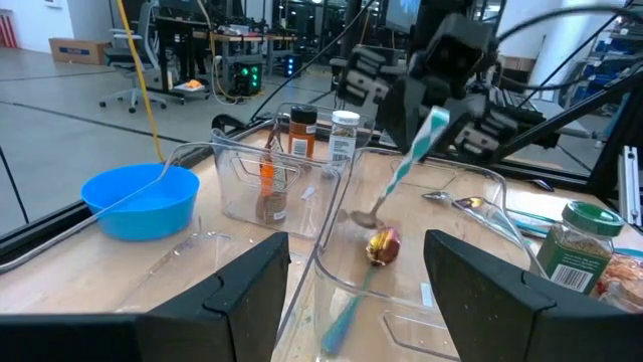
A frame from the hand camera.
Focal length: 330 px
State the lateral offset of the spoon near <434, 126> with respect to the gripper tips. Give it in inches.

Right: 3.1 inches

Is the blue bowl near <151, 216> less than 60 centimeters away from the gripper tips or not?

Yes

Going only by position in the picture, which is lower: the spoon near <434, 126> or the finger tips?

The finger tips

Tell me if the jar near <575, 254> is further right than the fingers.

Yes

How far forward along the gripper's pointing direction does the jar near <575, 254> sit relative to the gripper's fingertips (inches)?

6.6 inches

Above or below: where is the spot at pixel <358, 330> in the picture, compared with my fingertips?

Below

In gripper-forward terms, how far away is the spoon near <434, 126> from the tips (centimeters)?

16.6 centimeters

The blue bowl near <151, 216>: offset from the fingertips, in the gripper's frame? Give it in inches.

Left: 7.5 inches, then down: 3.6 inches, then forward: 8.2 inches

